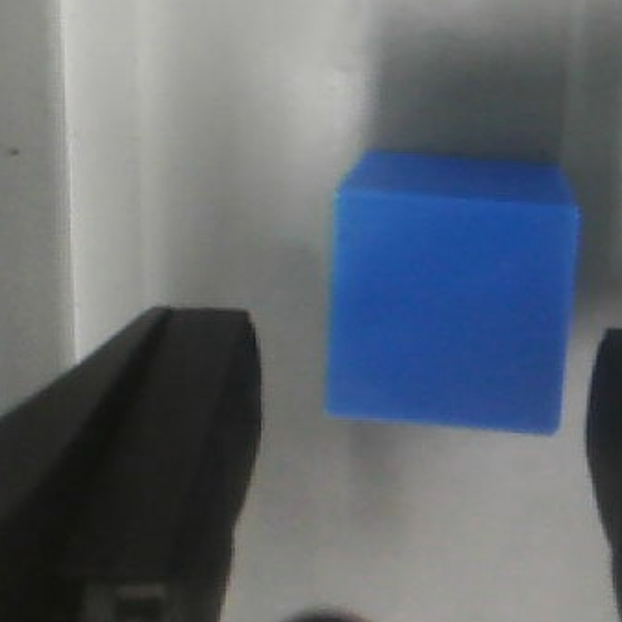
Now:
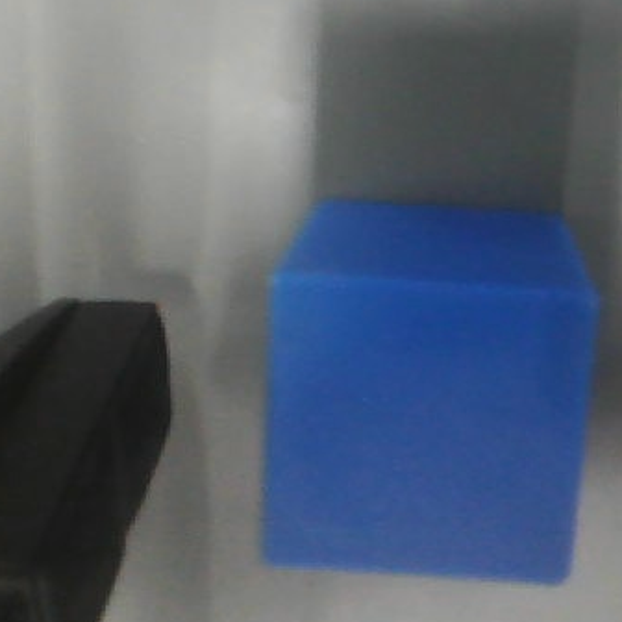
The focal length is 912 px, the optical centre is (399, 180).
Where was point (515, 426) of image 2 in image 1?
[520, 316]
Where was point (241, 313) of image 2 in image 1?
[304, 244]
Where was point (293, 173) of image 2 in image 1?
[346, 129]
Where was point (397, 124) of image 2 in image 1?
[429, 90]
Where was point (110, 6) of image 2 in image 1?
out of view
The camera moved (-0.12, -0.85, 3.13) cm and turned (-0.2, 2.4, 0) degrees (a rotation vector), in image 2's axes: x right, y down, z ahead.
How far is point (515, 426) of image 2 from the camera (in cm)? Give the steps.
In image 1: (520, 316)
Lens distortion: small
Corrected for the turn = (520, 316) rotated by (0.2, -2.4, 0) degrees = (481, 312)
Shift in y = 312 - 426 = -114 px
Pixels from centre = 312 - 180 = 132 px
Depth = (focal length × move down - pixels from centre × move ahead) / shift = (912 × (-0.85) - 132 × 3.13) / (-114) = (-775.2 - 413.16) / (-114) = -1188.36 / (-114) = 10.4 cm
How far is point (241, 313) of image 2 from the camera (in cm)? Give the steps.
In image 1: (304, 244)
Lens distortion: small
Corrected for the turn = (304, 244) rotated by (0.2, -2.4, 0) degrees = (265, 241)
Shift in y = 241 - 313 = -72 px
Pixels from centre = 241 - 180 = 61 px
Depth = (focal length × move down - pixels from centre × move ahead) / shift = (912 × (-0.85) - 61 × 3.13) / (-72) = (-775.2 - 190.93) / (-72) = -966.13 / (-72) = 13.4 cm
